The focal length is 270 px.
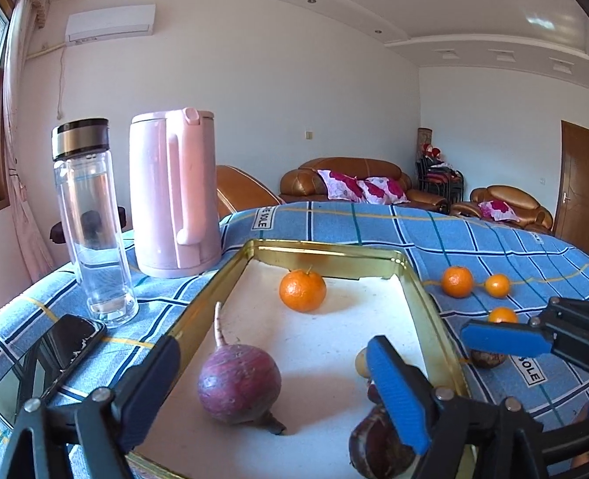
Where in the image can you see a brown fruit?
(488, 357)

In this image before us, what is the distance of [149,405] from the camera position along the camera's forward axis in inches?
2.57

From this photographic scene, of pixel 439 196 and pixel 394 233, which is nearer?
pixel 394 233

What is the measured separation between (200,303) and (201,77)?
8.298 feet

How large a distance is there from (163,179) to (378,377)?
314mm

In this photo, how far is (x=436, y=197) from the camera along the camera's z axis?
10.848 ft

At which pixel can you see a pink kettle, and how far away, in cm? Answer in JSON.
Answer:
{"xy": [174, 195], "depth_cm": 29.8}

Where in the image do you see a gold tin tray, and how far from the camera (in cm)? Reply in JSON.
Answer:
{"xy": [323, 247], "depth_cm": 33.0}

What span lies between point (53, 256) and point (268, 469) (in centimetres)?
238.3

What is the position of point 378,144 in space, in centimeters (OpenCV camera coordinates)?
(120.8, -136.9, 356.3)

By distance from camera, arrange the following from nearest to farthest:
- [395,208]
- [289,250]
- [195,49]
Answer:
[289,250], [395,208], [195,49]

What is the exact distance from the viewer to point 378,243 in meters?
0.40

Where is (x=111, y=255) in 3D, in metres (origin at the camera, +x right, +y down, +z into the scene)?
(-0.183, 0.013, 0.225)

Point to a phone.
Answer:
(46, 361)

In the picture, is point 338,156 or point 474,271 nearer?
point 474,271

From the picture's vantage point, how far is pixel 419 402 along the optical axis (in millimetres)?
67

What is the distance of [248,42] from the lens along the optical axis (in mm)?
2167

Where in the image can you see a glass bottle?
(92, 229)

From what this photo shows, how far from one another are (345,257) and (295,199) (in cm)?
230.9

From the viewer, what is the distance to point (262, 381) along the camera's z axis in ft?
0.44

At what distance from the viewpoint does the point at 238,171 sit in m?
1.43

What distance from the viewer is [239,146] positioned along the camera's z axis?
2.49m

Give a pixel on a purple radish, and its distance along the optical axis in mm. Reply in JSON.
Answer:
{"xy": [238, 385], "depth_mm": 126}
